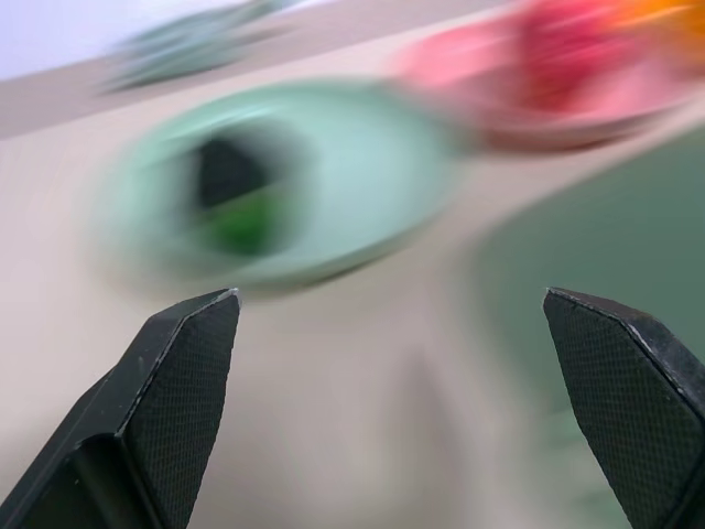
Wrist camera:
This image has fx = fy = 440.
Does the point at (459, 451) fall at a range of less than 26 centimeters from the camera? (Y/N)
Y
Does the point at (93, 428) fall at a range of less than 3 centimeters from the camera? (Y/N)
N
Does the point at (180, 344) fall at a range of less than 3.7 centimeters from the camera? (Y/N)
N
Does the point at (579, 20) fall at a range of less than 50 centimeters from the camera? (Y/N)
Y
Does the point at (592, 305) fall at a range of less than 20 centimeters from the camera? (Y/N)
Y
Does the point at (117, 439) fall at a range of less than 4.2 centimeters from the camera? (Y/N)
N
